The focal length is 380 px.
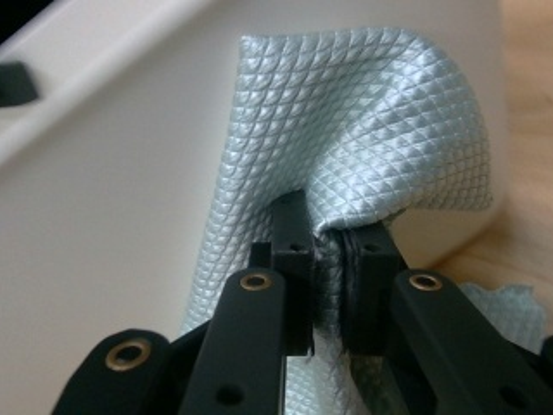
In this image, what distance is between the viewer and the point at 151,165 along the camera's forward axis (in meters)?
0.091

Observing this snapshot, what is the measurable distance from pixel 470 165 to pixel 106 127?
0.288 feet

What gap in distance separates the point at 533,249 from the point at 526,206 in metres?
0.023

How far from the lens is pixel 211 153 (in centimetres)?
9.3

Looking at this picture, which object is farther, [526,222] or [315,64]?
[526,222]

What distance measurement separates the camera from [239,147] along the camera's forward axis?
0.086m

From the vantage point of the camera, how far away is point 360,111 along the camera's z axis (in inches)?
3.44

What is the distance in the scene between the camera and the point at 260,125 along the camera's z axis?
0.083 m

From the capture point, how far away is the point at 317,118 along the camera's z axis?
0.283 ft

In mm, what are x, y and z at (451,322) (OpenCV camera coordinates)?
(28, 18, 59)

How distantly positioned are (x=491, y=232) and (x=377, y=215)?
4.50 inches

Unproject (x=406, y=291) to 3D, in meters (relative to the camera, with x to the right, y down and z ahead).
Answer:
(0.024, 0.015, 0.068)

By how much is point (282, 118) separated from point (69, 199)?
0.055 metres

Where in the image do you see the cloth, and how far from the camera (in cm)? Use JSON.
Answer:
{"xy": [348, 146], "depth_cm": 9.0}

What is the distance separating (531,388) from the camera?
47 millimetres

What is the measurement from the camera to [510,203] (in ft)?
0.575

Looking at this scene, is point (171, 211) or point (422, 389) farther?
point (171, 211)

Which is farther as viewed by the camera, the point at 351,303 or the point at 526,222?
the point at 526,222
